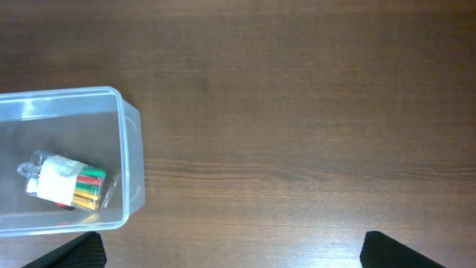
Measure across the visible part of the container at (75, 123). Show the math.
Real size ≈ 18.9 cm
Opposite edges: (49, 90), (58, 233)
Size in the image = √((58 - 49)² + (233 - 90)²) = 143 px
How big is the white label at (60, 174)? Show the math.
Real size ≈ 6.6 cm
Opposite edges: (53, 201), (66, 158)
Size in the image = √((66 - 53)² + (201 - 158)²) = 45 px
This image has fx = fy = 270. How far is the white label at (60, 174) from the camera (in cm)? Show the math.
Distance = focal length × real size / size in the image = 270 × 6.6 / 45 = 39.6 cm
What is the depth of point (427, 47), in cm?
43.5
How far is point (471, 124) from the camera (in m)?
0.426
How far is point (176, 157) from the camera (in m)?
0.442
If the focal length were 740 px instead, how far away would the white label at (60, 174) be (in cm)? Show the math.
Distance = focal length × real size / size in the image = 740 × 6.6 / 45 = 108.5 cm
